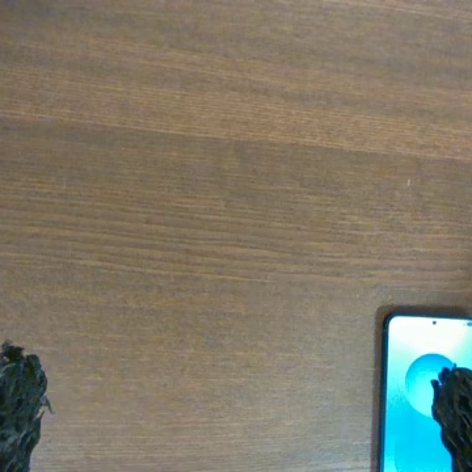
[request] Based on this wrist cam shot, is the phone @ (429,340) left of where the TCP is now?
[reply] no
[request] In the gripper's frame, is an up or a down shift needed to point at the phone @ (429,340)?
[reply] down
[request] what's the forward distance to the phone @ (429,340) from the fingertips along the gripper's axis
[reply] approx. 184 millimeters
